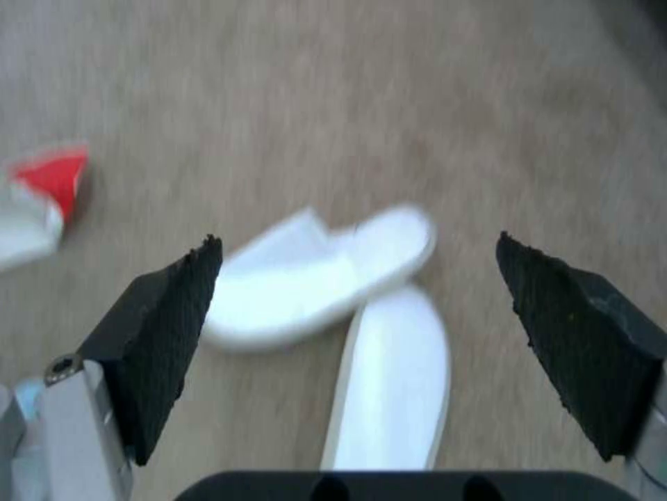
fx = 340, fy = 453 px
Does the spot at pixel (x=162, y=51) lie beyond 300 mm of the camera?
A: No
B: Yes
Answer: B
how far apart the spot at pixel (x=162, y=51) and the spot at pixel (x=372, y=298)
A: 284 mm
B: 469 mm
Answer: B
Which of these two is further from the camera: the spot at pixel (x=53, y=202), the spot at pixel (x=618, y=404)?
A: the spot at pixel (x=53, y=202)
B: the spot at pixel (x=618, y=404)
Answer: A
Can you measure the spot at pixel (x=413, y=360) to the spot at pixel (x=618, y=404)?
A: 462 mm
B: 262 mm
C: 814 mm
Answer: B
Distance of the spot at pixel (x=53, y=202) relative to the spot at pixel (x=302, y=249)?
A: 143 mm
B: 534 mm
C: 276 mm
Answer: C
